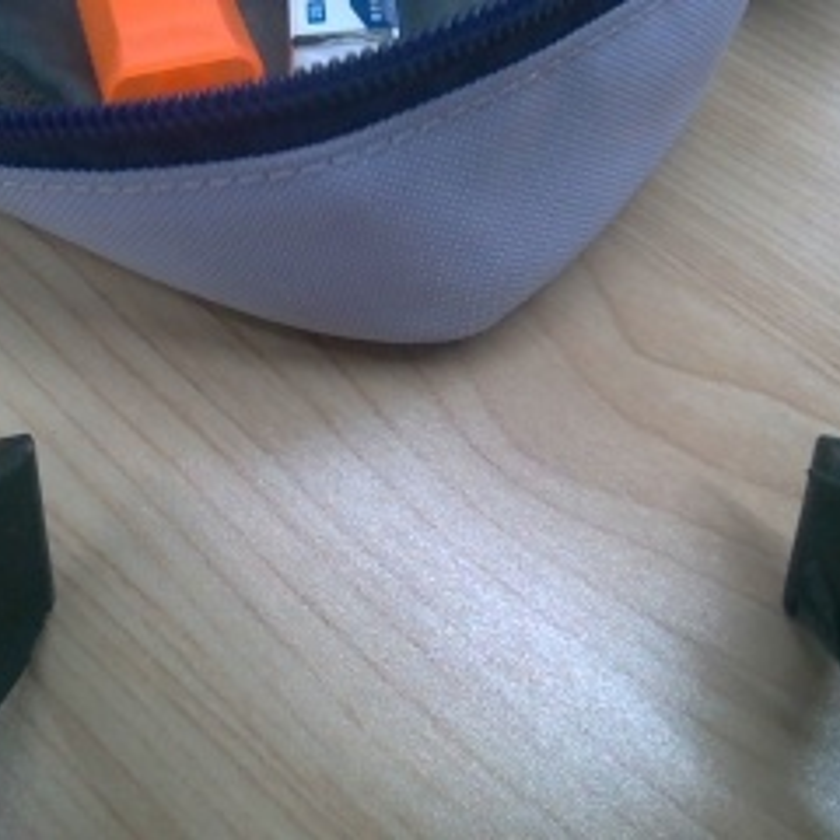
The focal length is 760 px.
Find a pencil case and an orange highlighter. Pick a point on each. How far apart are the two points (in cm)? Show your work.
Pencil case: pixel (362, 197), depth ≈ 8.6 cm
Orange highlighter: pixel (173, 47), depth ≈ 10.7 cm
Difference in the image plane ≈ 3.8 cm
Depth difference = 10.7 − 8.6 = 2.1 cm
Distance = √(difference in the image plane² + depth difference²) = √(3.8² + 2.1²) = 4.3 cm
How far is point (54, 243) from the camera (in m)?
0.122
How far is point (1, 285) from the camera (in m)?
0.119
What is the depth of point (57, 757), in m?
0.088
